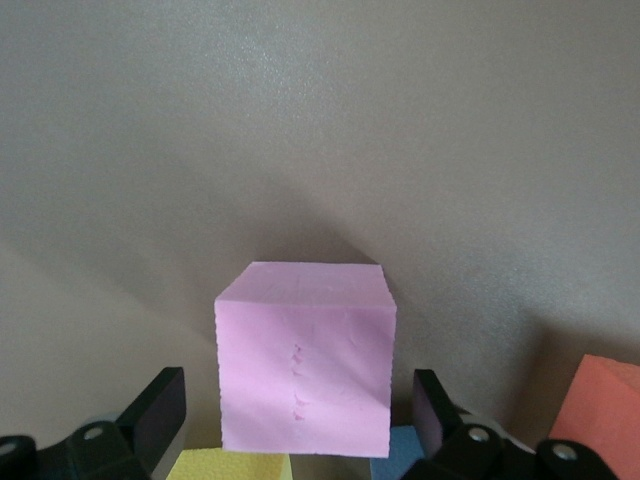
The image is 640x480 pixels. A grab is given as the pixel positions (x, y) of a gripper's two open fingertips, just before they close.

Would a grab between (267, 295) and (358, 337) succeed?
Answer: No

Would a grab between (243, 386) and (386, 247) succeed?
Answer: No

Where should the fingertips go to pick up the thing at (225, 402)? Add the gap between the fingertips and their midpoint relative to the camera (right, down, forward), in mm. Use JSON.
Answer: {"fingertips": [[213, 341], [407, 347]], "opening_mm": 83, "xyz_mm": [-6, 43, 165]}

